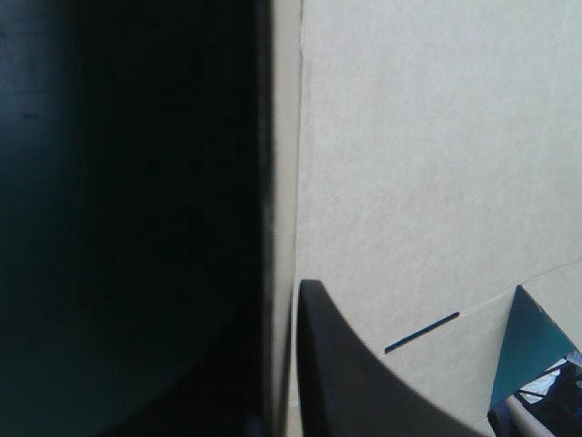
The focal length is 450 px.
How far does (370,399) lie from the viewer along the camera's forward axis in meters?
0.067

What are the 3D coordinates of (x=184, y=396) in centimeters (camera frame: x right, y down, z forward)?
(-1.5, 3.0, 6.8)

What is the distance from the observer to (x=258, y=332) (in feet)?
0.294

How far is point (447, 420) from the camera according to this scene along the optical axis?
62mm

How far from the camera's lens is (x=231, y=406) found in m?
0.064

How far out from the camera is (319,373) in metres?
0.075

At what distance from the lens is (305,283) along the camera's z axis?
4.48 inches

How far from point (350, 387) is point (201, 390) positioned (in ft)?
0.076

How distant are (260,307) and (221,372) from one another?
0.089 feet

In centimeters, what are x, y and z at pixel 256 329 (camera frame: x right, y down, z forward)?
(-0.6, 2.7, 9.1)

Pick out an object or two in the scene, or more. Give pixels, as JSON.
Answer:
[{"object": "short slit", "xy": [421, 332]}]

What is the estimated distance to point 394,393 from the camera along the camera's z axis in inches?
2.72

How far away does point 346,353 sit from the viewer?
81mm
